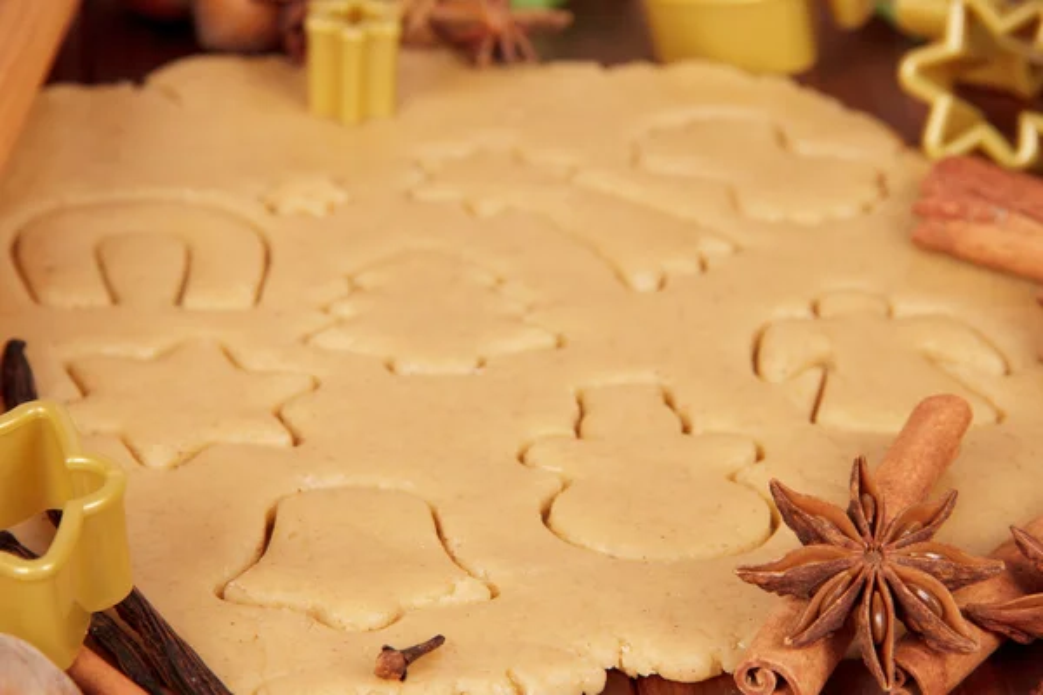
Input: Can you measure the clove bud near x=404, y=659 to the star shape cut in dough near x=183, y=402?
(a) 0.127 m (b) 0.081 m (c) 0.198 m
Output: (b) 0.081 m
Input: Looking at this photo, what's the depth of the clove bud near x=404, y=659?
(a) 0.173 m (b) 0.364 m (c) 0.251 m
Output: (b) 0.364 m
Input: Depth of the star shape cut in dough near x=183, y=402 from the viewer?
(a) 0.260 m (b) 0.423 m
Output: (b) 0.423 m
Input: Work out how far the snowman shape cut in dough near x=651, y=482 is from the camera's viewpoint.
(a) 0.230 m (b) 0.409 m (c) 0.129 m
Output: (b) 0.409 m
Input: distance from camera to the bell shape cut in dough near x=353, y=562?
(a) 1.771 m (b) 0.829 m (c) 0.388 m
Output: (c) 0.388 m
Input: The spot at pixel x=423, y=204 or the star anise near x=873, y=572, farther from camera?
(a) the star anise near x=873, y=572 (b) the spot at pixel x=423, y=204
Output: (b) the spot at pixel x=423, y=204
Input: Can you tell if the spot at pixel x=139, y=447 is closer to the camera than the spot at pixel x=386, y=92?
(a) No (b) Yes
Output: (b) Yes
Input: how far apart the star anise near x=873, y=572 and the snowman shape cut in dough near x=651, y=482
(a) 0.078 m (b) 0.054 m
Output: (b) 0.054 m
